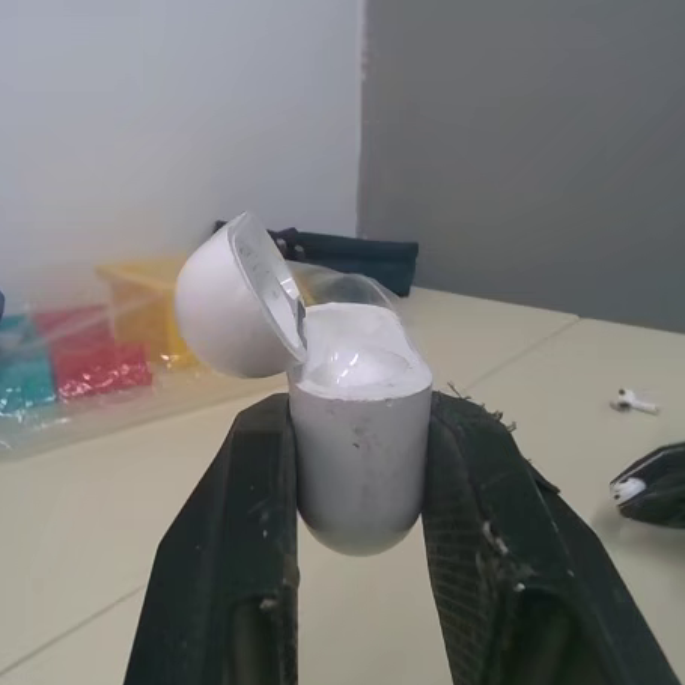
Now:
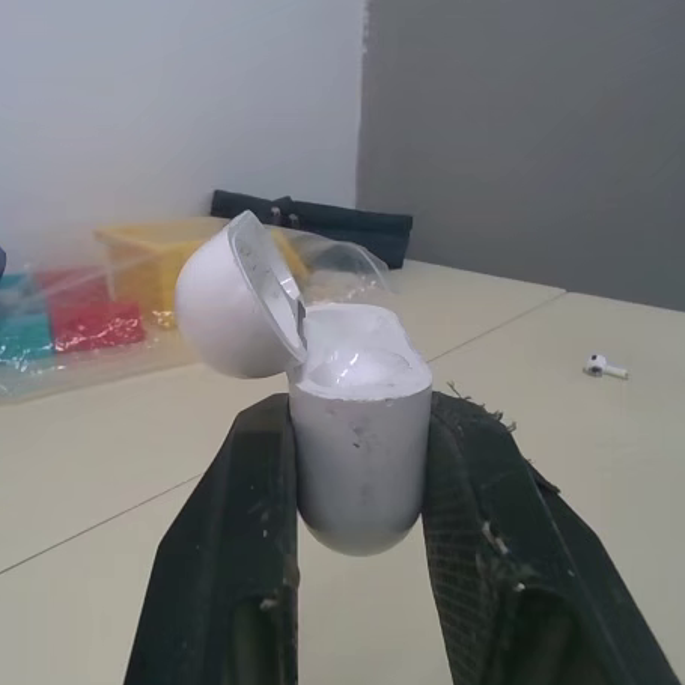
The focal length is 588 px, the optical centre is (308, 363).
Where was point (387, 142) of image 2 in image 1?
[387, 170]
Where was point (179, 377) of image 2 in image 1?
[192, 426]
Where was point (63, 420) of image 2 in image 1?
[70, 479]
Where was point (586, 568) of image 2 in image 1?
on the gripper
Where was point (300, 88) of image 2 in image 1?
[298, 119]
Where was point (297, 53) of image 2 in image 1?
[295, 85]
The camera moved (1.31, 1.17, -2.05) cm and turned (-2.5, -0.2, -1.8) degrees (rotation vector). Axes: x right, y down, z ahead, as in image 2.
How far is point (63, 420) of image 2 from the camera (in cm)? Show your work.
In image 1: (70, 479)
Lens distortion: small
Corrected for the turn = (70, 479) rotated by (2.5, 0.2, 1.8) degrees = (71, 445)
Shift in y = 445 − 420 = 25 px
Pixels from centre = 445 − 363 = 82 px
Depth = (focal length × move down − pixels from centre × move ahead) / shift = (588 × 1.17 − 82 × (-2.05)) / 25 = (687.96 − (-168.1)) / 25 = 856.06 / 25 = 34.2 cm
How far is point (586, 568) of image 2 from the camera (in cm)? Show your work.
In image 1: it moves with the camera, so can't triangulate
Depth by eye ≈ 6.1 cm
